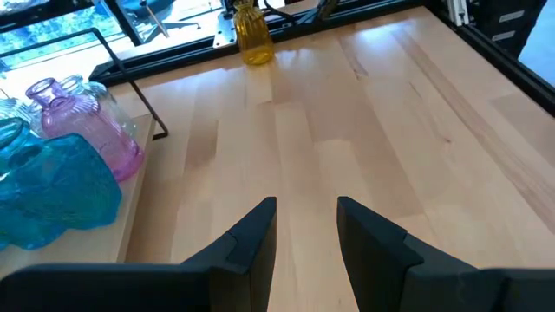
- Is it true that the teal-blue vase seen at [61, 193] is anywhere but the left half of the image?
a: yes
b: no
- b: no
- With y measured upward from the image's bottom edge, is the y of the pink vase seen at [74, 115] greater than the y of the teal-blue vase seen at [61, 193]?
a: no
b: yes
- b: yes
